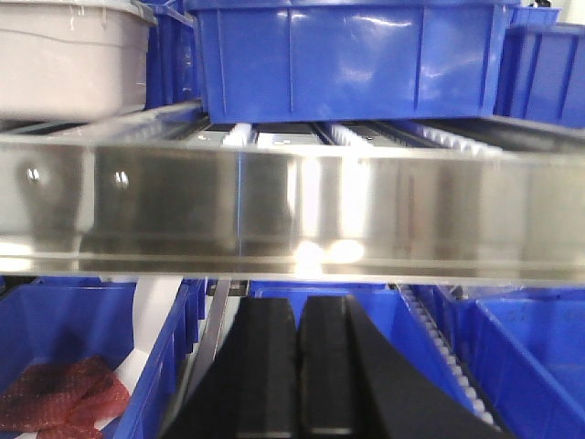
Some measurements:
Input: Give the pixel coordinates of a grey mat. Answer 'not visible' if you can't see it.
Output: not visible
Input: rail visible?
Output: Yep
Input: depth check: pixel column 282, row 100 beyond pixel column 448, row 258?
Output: Yep
